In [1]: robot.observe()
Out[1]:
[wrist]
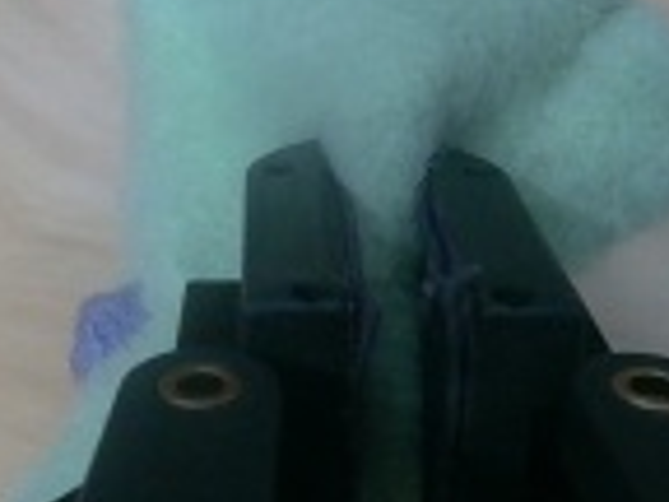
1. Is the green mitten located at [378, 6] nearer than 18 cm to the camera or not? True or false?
true
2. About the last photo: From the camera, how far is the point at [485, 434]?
7.9 cm
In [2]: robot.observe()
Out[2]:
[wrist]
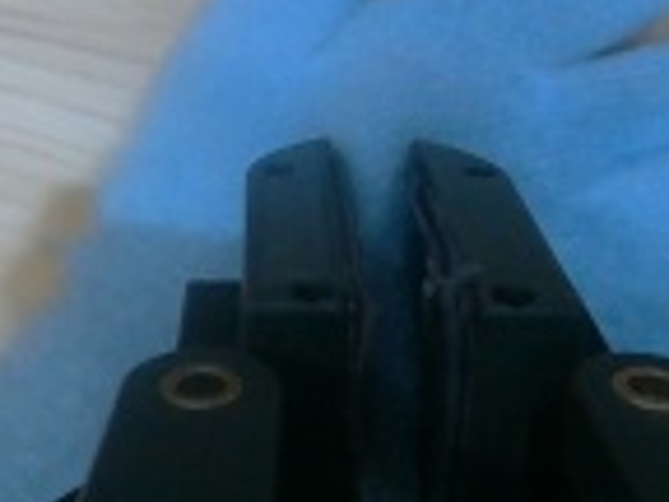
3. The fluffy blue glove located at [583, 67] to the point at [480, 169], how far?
2.8 cm
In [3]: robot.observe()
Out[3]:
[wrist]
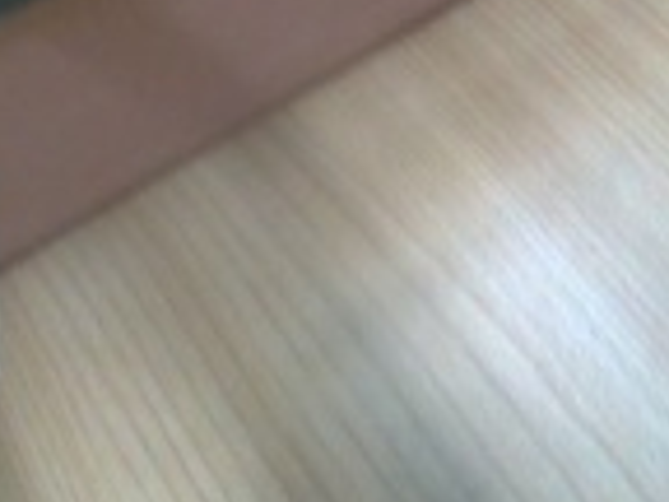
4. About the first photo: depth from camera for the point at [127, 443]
6.5 cm
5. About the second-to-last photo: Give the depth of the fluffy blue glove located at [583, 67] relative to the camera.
12.0 cm
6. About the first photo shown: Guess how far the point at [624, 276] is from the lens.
17.5 cm
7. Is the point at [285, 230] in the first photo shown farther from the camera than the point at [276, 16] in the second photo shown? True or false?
false
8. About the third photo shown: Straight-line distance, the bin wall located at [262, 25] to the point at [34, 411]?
9.7 cm
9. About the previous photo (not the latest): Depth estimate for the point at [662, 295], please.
10.6 cm
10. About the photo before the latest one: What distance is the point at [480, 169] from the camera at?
10.1 cm
